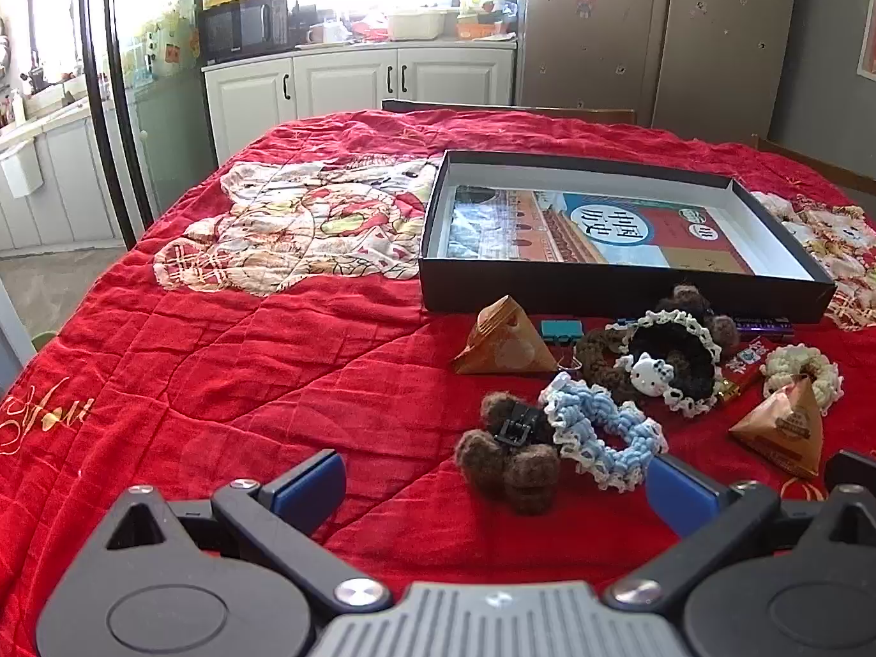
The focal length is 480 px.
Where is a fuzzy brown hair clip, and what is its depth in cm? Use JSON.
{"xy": [511, 460], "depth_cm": 19.5}
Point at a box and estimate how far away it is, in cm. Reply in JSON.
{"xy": [571, 235], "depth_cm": 39.4}
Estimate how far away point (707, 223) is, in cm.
43.5
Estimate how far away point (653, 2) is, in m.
1.16
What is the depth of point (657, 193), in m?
0.47
